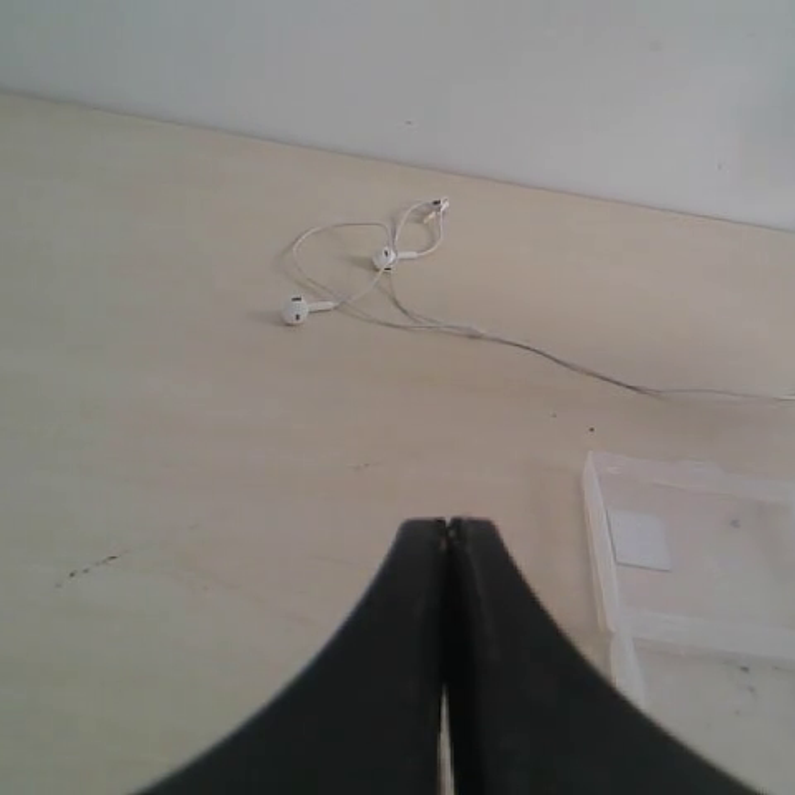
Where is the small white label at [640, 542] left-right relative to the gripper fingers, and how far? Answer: right 9.0 cm
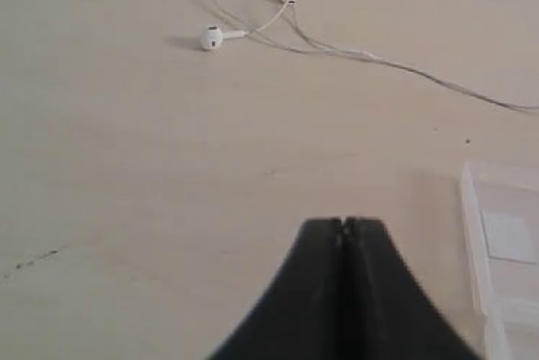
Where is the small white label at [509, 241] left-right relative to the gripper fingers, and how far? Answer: right 8.9 cm
